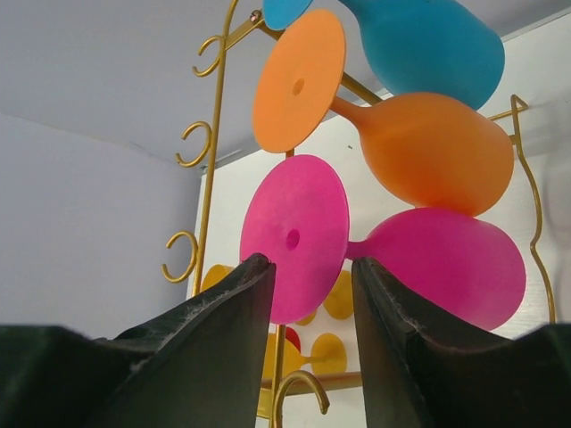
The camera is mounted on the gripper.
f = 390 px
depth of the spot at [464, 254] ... 212 mm
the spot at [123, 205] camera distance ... 970 mm
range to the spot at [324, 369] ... 578 mm
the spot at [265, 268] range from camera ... 127 mm
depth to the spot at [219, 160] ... 1023 mm
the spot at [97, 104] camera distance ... 790 mm
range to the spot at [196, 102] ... 751 mm
